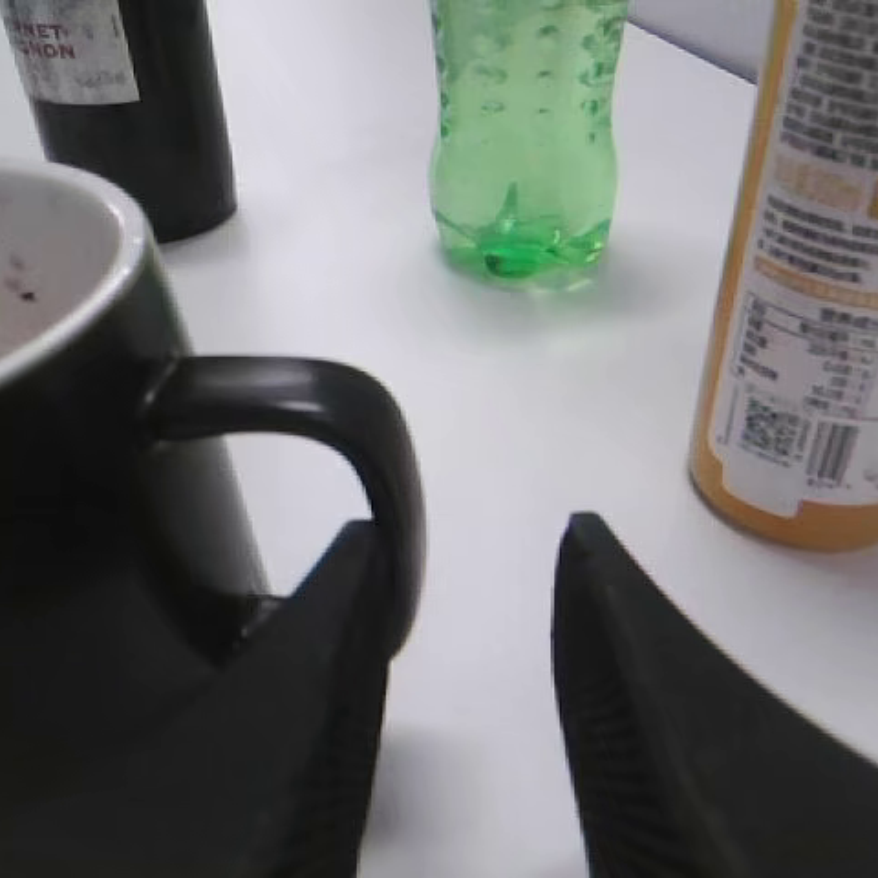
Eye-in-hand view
fingertip-to-mug at pixel 81,584 lateral offset (inches; use signs: + is left) ... 1.8
sideways and up-down end effector shift to the bottle at pixel 117,72 (inches; use signs: + is left and down) ... 4.1, -2.1
fingertips to the handle at pixel 211,397 (inches) ... 1.7
the bottle at pixel 117,72 ahead of fingertips along the approach axis (inches) ... 7.5
